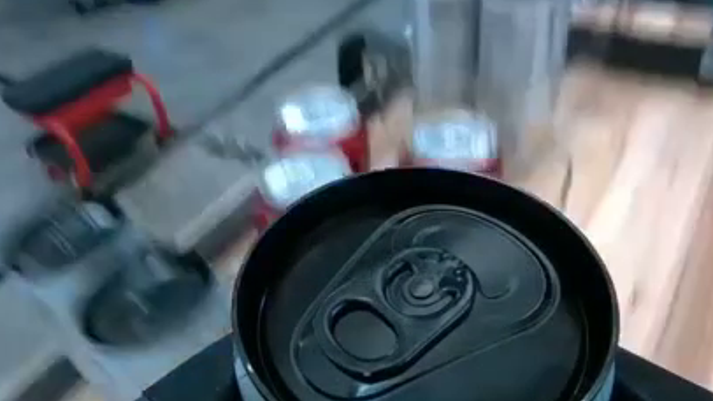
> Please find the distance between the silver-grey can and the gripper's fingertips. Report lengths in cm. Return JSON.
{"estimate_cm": 2.8}
